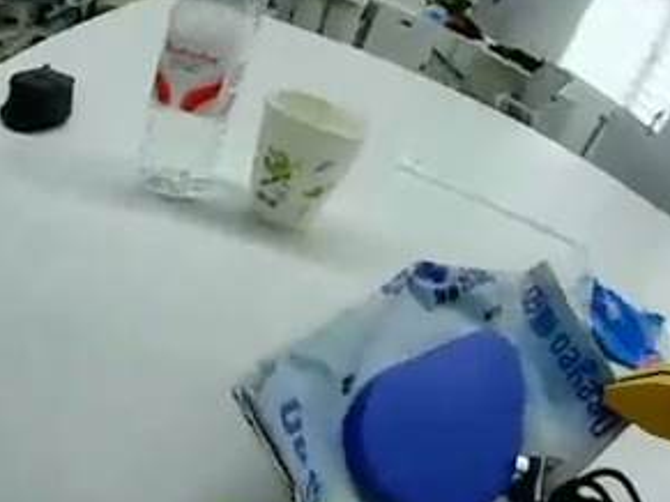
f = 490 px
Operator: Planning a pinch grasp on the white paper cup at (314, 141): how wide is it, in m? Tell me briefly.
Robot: The width across the white paper cup at (314, 141) works out to 0.059 m.
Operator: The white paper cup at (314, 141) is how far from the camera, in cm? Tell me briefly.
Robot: The white paper cup at (314, 141) has a depth from the camera of 29.0 cm.
